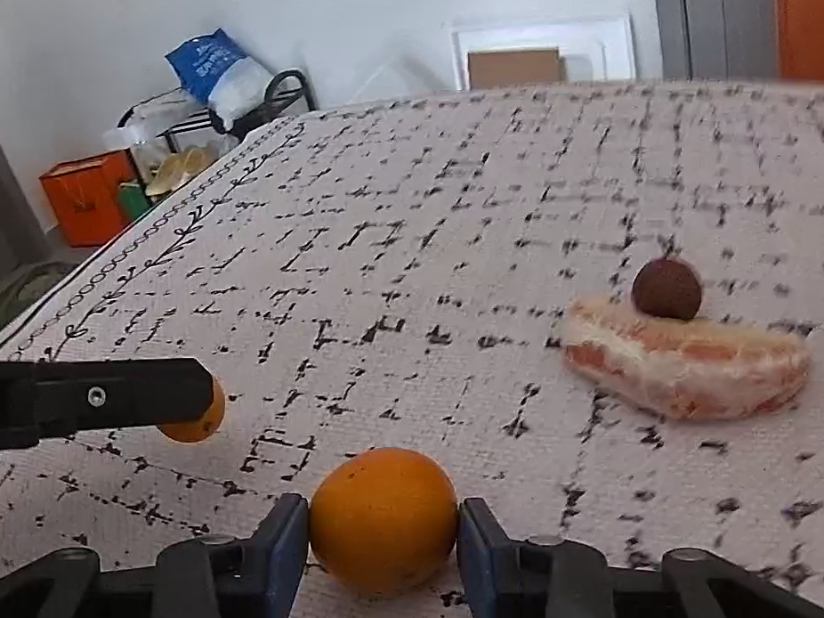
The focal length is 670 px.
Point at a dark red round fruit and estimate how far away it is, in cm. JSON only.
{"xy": [666, 288], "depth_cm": 21.6}
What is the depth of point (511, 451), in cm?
20.0
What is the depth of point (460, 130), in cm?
42.2
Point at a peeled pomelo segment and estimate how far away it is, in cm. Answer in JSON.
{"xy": [671, 368], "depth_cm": 18.6}
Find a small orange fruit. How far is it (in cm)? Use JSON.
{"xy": [384, 512], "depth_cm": 13.1}
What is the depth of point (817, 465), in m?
0.160
